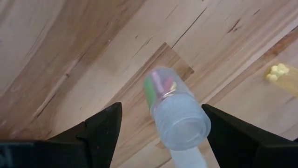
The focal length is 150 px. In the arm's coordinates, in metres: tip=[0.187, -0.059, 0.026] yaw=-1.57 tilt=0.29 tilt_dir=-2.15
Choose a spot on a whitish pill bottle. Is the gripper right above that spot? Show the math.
Whitish pill bottle: at (179, 112)
Where the gripper would land: (164, 111)
Gap right in the picture ≈ 0.000 m
Gap up in the picture ≈ 0.019 m
Picture right, in the arm's axes = (cos(yaw), sin(yaw)) = (cos(-1.57), sin(-1.57)) = (0.001, -1.000)
Picture up, in the arm's axes = (-sin(yaw), cos(yaw)) = (1.000, 0.001)
Move = gap right × picture right + gap up × picture up = 0.000 × (0.001, -1.000) + 0.019 × (1.000, 0.001) = (0.019, 0.000) m
New position = tip + move = (0.187, -0.059) + (0.019, 0.000) = (0.206, -0.059) m
Distance to move = √(0.019² + 0.000²) = 0.019 m
Lined up (within 0.02 m)? 0.019 < 0.02, so yes
